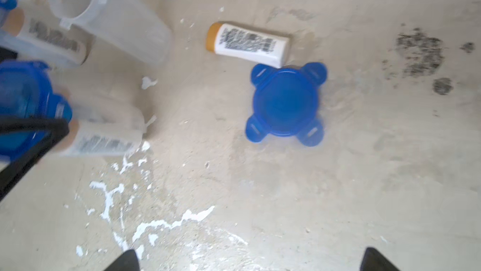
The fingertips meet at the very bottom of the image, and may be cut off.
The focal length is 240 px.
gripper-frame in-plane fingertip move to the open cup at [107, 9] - 16.2 centimeters left and 7.6 centimeters up.
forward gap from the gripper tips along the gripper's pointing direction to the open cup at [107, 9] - 23.7 centimeters.
